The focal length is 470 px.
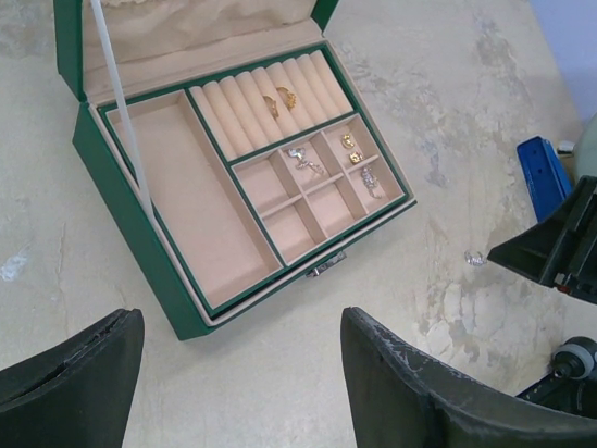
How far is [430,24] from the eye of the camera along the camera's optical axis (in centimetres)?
61.0

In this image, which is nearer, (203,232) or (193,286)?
(193,286)

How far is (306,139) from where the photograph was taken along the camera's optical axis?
15.21 inches

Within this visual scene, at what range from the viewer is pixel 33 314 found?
0.293m

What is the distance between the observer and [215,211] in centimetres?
33.2

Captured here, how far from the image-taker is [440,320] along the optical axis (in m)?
0.476

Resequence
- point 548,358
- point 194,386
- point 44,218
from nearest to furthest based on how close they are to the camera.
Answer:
point 44,218 < point 194,386 < point 548,358

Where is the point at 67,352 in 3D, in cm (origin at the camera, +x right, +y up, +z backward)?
(-5.0, -2.8, -9.6)

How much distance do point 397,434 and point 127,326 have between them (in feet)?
0.250

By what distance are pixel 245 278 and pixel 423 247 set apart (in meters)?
0.236

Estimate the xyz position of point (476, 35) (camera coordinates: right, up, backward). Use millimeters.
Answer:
(240, 256, -658)

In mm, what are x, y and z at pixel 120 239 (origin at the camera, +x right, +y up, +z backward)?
(-132, -12, -336)

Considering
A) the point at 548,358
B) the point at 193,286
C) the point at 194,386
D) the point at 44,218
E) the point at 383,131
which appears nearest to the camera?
the point at 193,286

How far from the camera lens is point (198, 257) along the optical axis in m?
0.318

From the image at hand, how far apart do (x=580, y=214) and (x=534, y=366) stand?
0.208 meters

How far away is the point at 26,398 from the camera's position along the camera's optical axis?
72mm

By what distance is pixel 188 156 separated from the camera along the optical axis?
1.093 ft

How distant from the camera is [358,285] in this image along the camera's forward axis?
436mm

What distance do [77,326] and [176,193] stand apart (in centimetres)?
11.4

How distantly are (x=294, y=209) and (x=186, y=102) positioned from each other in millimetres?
113

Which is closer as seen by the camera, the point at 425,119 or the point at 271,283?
the point at 271,283

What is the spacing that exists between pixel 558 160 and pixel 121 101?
1.845 feet
